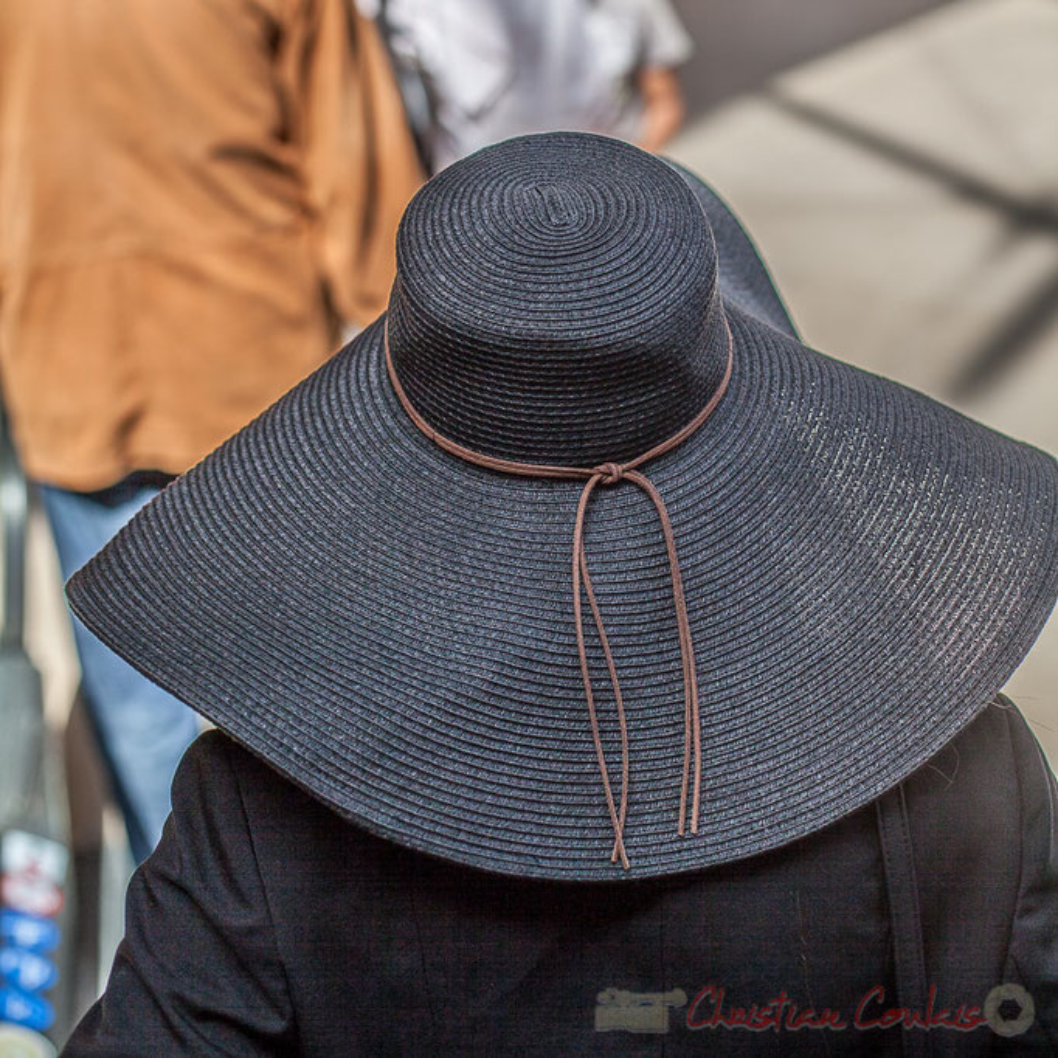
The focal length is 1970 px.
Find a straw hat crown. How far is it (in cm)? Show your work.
Pixel: (557, 303)
Endpoints: (399, 269), (725, 337)
Apparent span = √((725 - 399)² + (337 - 269)²) = 333 px
Physical span ≈ 17.0 cm
Distance from the camera = focal length × physical span / apparent span = 1970 × 17.0 / 333 = 100.6 cm
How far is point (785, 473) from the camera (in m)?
1.046
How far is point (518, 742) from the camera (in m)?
1.000
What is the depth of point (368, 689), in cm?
100.7
